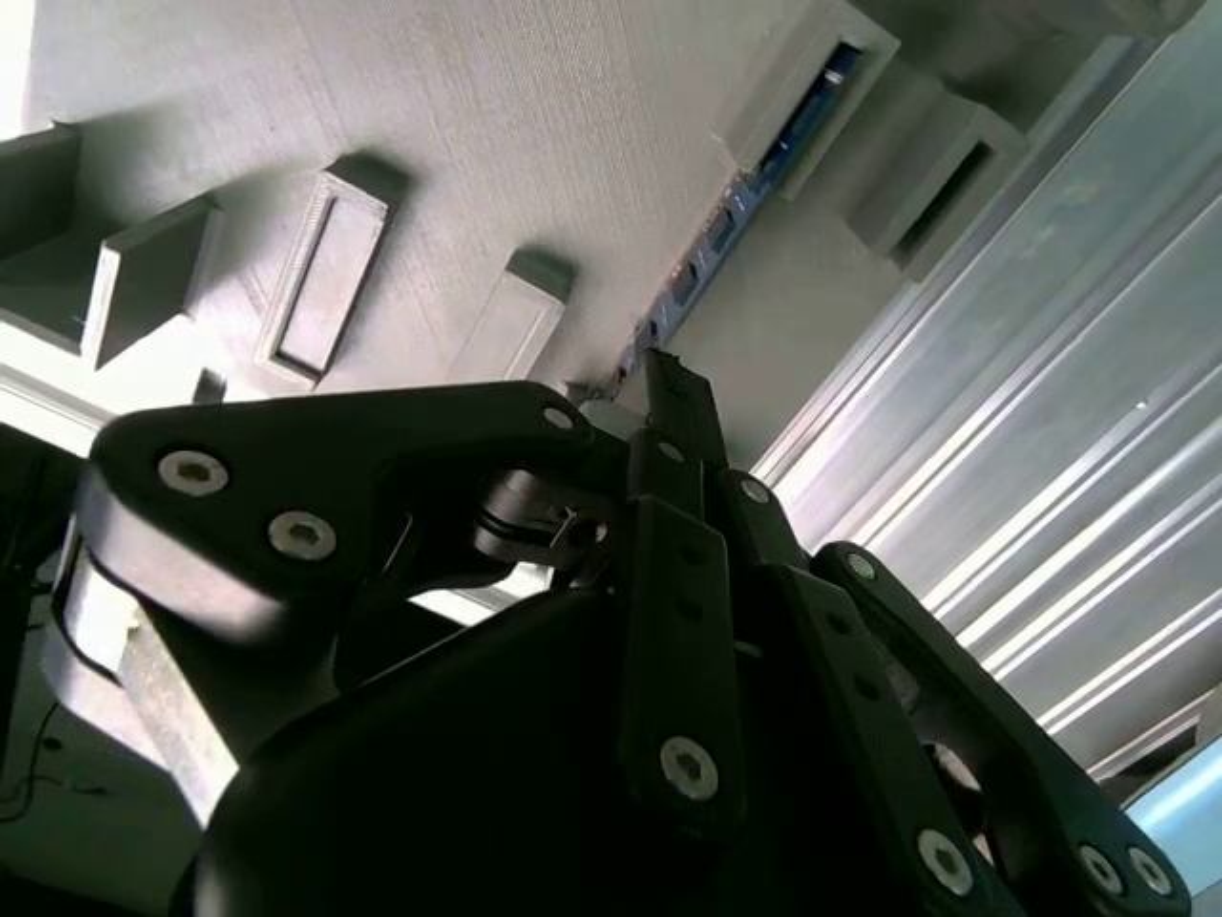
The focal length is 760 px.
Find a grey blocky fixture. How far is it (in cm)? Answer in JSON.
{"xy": [358, 191], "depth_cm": 17.4}
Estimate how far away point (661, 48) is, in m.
0.17
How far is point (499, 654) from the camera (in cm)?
7.7
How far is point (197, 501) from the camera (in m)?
0.07
